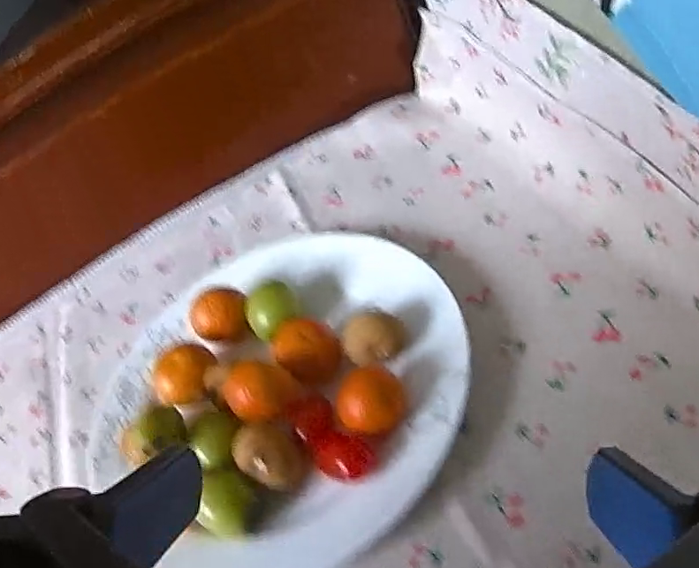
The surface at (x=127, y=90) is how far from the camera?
Its depth is about 399 mm.
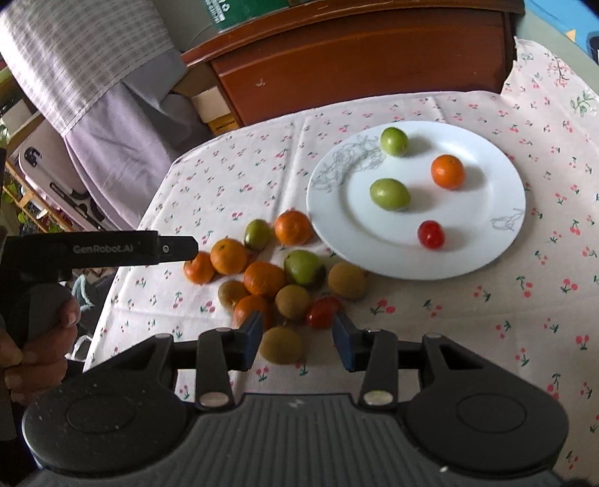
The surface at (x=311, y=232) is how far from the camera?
Its depth is about 242 mm.
